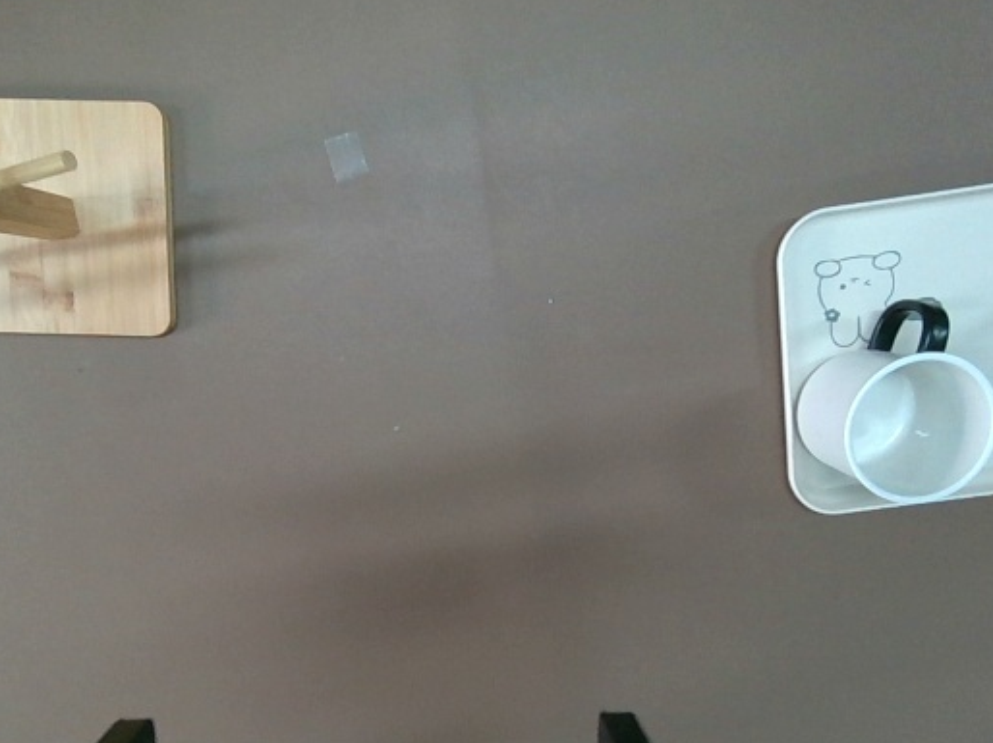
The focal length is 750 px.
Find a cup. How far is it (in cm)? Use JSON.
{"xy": [910, 423], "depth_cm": 54.2}
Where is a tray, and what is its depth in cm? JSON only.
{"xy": [810, 269], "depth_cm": 52.1}
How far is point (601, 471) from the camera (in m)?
0.554
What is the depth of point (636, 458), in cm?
55.2
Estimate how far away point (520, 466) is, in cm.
55.5
